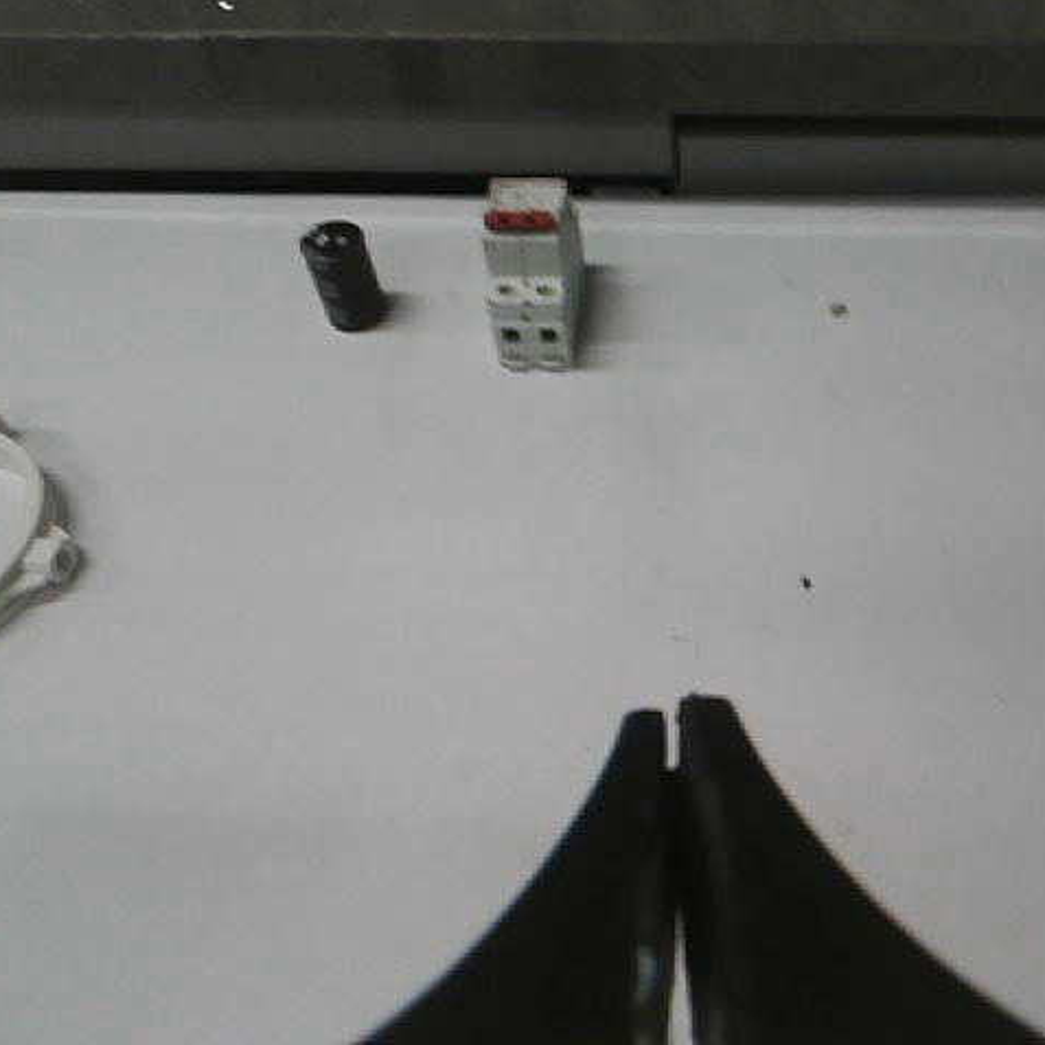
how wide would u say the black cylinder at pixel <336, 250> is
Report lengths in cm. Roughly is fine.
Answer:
3
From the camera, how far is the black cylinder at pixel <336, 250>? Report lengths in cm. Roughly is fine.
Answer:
51
